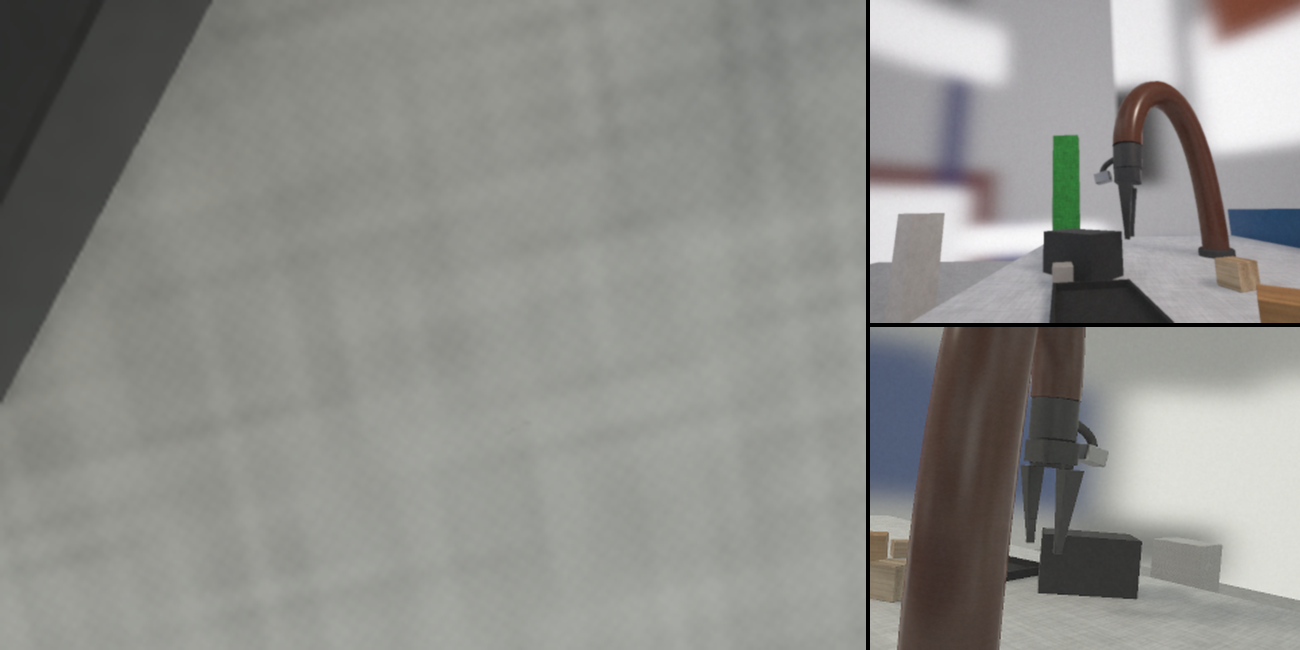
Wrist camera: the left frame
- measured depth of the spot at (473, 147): 18.8 cm
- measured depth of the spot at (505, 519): 19.2 cm
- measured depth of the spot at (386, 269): 18.7 cm
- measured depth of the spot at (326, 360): 18.7 cm
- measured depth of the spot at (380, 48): 18.5 cm
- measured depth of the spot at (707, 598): 19.8 cm
